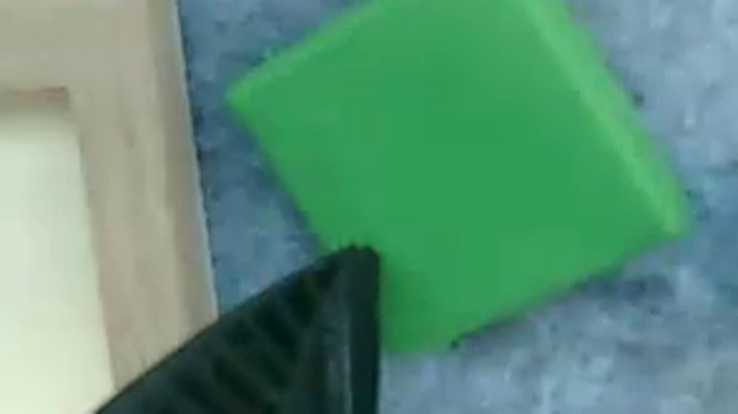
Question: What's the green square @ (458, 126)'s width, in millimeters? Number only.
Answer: 36

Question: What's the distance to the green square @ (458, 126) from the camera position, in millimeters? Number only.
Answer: 114

